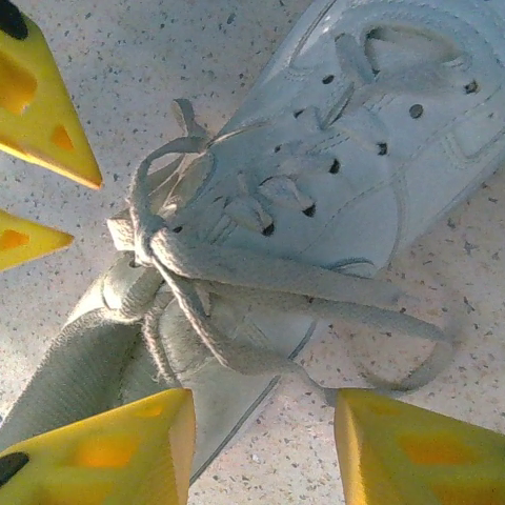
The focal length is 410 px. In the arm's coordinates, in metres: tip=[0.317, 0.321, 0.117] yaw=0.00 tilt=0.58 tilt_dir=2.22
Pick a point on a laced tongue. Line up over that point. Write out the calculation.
Laced tongue: at (195, 267)
Spot straight below the gripper: (347, 329)
Error right in the image ≈ -0.014 m
Error up in the image ≈ 0.032 m
Image right, in the arm's axes = (cos(yaw), sin(yaw)) = (cos(0.00), sin(0.00)) = (1.000, 0.000)
Image up, in the arm's axes = (-sin(yaw), cos(yaw)) = (0.000, 1.000)
Move = error right · image right + error up · image up = -0.014 · (1.000, 0.000) + 0.032 · (0.000, 1.000) = (-0.014, 0.032) m
Goal = tip + move = (0.317, 0.321) + (-0.014, 0.032) = (0.303, 0.353) m
Length of the move = √((-0.014)² + 0.032²) = 0.035 m
Already lined up (within 0.02 m)? 0.035 ≥ 0.02, so no
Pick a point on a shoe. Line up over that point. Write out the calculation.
Shoe: at (386, 105)
Spot straight below the gripper: (347, 329)
Error right in the image ≈ 0.025 m
Error up in the image ≈ 0.074 m
Image right, in the arm's axes = (cos(yaw), sin(yaw)) = (cos(0.00), sin(0.00)) = (1.000, 0.000)
Image up, in the arm's axes = (-sin(yaw), cos(yaw)) = (0.000, 1.000)
Move = error right · image right + error up · image up = 0.025 · (1.000, 0.000) + 0.074 · (0.000, 1.000) = (0.025, 0.074) m
Goal = tip + move = (0.317, 0.321) + (0.025, 0.074) = (0.342, 0.395) m
Length of the move = √(0.025² + 0.074²) = 0.078 m
Already lined up (within 0.02 m)? 0.078 ≥ 0.02, so no
